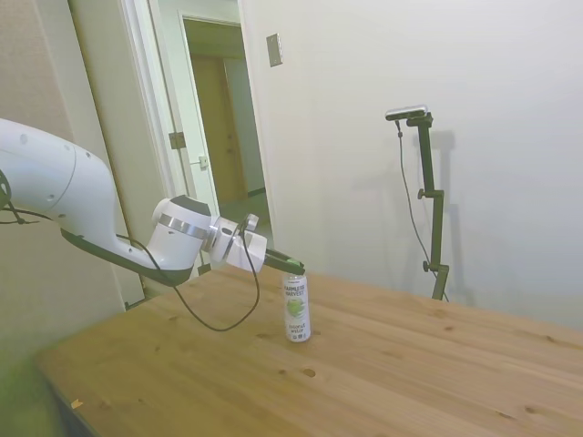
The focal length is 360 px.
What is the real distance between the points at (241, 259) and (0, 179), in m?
0.419
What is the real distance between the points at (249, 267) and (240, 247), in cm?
4.4
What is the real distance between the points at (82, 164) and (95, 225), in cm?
9.5
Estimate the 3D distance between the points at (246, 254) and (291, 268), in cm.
13.1
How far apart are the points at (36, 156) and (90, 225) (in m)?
0.124
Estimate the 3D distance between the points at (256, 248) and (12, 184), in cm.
44.8
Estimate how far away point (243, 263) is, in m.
0.735
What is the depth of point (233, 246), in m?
0.736
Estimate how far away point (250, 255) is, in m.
0.732
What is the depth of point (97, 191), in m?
0.522
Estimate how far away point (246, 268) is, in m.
0.736
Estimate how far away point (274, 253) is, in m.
0.848
